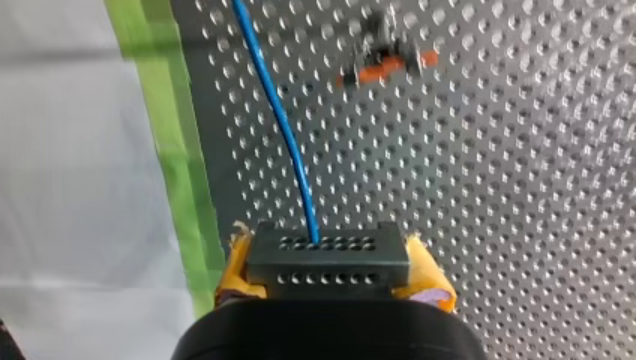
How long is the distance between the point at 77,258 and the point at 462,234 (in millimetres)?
382

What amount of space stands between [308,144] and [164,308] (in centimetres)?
24.5

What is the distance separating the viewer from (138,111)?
1.232 feet

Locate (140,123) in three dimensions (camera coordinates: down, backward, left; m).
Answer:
(-0.058, -0.380, 0.151)

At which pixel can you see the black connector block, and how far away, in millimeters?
[327,263], 117 millimeters

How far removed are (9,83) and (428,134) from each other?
35.1 cm

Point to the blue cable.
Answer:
[281,119]

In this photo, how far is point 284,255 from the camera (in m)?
0.12

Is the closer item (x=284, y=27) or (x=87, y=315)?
(x=284, y=27)

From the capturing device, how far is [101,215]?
17.09 inches

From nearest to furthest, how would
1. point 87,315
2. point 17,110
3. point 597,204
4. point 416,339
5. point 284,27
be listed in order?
1. point 416,339
2. point 284,27
3. point 597,204
4. point 17,110
5. point 87,315

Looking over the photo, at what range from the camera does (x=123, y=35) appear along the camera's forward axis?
0.35 meters

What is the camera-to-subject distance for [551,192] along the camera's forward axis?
1.200ft

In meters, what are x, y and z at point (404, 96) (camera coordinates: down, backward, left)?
(-0.073, -0.343, -0.064)

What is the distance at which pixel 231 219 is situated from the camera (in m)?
0.41

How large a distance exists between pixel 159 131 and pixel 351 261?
307 millimetres

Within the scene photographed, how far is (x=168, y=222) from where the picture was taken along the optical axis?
423 mm

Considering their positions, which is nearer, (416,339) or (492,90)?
(416,339)

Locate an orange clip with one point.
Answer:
(386, 63)

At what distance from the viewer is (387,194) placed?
383 millimetres
